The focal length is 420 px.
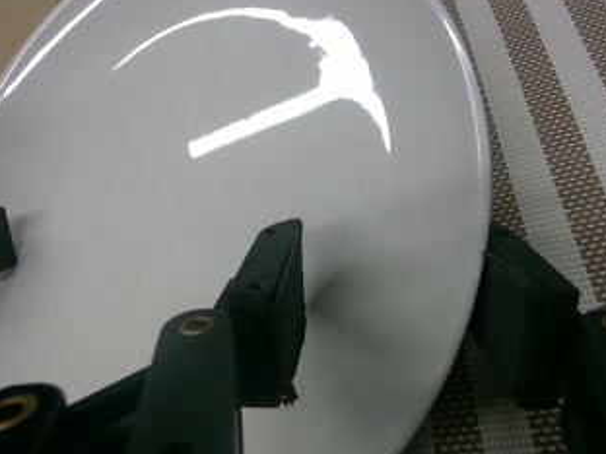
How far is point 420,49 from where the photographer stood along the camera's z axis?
0.094 m

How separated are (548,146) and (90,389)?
0.147 meters

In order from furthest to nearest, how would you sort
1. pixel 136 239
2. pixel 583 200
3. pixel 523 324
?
1. pixel 136 239
2. pixel 583 200
3. pixel 523 324

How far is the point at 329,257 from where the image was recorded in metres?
0.097

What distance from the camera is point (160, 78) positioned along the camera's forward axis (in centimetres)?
16.5

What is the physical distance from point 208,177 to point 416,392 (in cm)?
9.0

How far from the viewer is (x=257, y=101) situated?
0.133m

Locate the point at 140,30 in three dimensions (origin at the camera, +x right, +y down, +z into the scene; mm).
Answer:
(-64, -78, 173)

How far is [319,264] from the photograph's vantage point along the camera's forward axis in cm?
9.8

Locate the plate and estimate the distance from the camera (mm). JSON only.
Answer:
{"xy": [226, 138], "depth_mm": 137}

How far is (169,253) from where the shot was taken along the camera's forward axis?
12.9cm

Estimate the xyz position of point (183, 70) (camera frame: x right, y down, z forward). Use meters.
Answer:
(-0.043, -0.057, 0.159)

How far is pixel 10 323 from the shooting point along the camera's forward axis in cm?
14.7

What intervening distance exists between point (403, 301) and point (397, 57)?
0.188ft

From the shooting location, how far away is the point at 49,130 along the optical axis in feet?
0.588

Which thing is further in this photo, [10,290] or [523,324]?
[10,290]

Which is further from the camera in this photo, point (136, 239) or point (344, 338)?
point (136, 239)

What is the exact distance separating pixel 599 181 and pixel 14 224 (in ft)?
0.667
